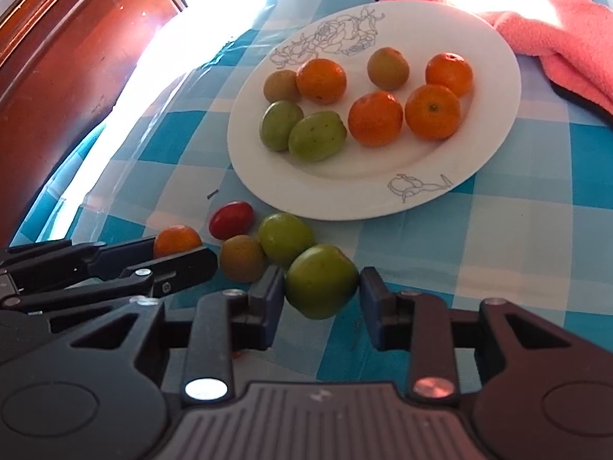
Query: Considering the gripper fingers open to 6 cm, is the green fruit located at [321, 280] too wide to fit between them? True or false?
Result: false
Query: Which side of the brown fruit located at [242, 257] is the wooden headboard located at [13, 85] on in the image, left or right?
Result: left
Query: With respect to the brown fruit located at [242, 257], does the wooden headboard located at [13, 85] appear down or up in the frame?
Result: up
